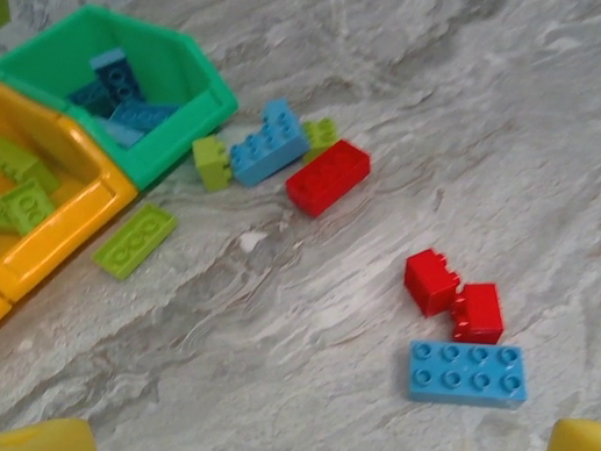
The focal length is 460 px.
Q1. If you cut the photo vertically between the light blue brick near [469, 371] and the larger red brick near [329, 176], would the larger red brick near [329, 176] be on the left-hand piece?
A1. yes

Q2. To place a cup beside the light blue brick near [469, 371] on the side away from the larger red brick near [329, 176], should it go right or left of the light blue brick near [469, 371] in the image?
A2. right

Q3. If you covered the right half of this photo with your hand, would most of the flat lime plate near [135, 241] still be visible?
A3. yes

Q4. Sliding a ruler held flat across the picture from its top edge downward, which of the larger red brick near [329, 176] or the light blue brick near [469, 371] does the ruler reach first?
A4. the larger red brick

